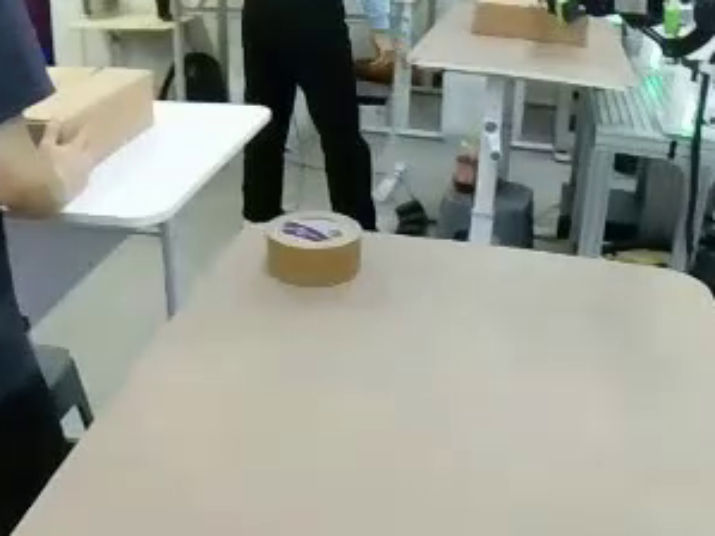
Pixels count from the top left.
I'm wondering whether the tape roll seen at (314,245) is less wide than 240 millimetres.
yes
